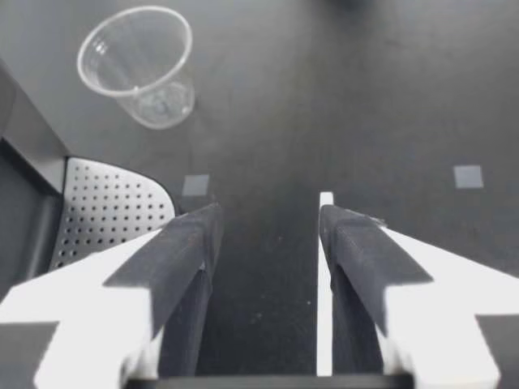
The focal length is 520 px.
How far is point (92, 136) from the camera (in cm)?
46.1
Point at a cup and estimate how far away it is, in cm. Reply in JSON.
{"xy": [132, 58], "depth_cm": 44.9}
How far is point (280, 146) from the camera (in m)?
0.425
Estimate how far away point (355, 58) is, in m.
0.457
